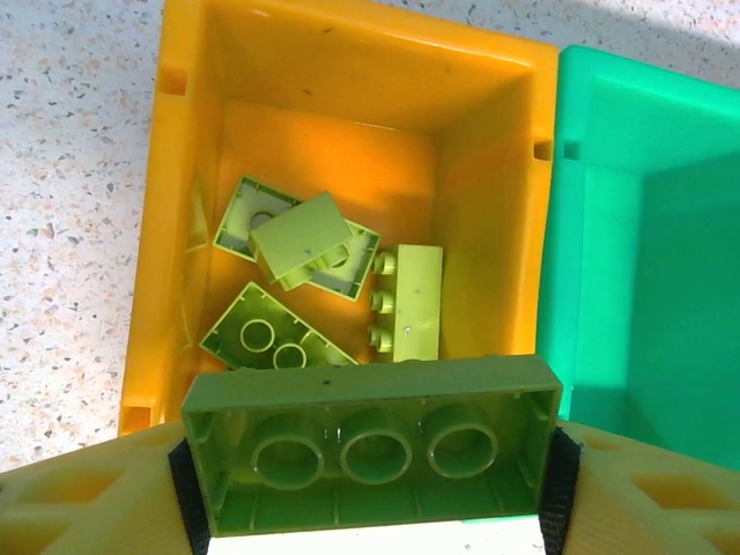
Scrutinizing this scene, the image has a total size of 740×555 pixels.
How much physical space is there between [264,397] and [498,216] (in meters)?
0.11

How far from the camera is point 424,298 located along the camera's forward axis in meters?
0.18

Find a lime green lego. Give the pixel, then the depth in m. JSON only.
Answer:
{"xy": [370, 445], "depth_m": 0.082}

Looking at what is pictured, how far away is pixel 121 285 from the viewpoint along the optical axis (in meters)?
0.19

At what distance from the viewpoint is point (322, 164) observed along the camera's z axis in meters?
0.20

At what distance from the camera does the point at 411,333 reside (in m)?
0.18

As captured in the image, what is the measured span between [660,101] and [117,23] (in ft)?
0.70

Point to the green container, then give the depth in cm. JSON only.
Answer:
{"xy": [648, 288], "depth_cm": 23.5}

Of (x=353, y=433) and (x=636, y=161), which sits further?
(x=636, y=161)

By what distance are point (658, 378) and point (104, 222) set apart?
0.27 metres

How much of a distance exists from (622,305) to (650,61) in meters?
0.14

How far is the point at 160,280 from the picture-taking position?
117 millimetres

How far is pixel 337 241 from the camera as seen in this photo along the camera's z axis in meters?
0.16

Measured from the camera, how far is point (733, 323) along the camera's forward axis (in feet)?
0.63

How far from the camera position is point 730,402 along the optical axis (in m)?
0.19

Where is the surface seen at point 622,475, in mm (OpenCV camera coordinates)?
(38, 30, 66)

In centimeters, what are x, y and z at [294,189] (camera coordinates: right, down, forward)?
(-3.3, -3.9, 19.8)

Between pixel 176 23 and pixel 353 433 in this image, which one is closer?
pixel 353 433

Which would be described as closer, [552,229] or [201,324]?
[552,229]
